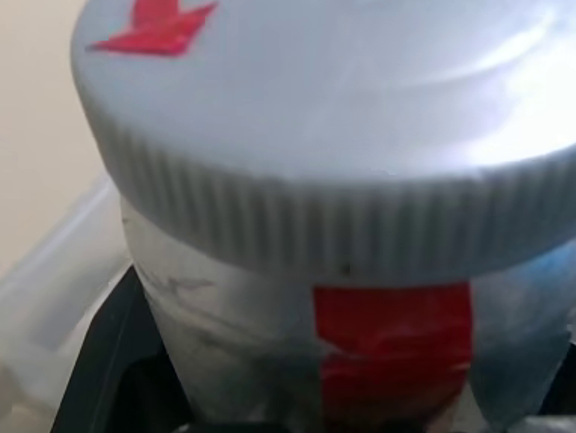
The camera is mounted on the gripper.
1. What's farther from the viewpoint: the round ribbed grey cap at (377, 73) or the surface at (71, 272)?
surface at (71, 272)
2. Checking: how far is the surface at (124, 313) from my camera right now, in inches? No need to be exact. Leave out the unit.
3
3. How far does the surface at (89, 219) lie from the point of view of this shot, in inches? No need to be exact. Leave out the unit.
11
4. From the camera's point of view, which is nearer: the surface at (507, 314) or the surface at (30, 355)?
surface at (507, 314)
5. What's the distance to the surface at (229, 251) from the camera position, in inches? No need to be exact. Leave out the unit.
2
6. What's the distance between the surface at (124, 313) and the round ribbed grey cap at (377, 73), in inches? No need to be exact. Leave out the unit.
2
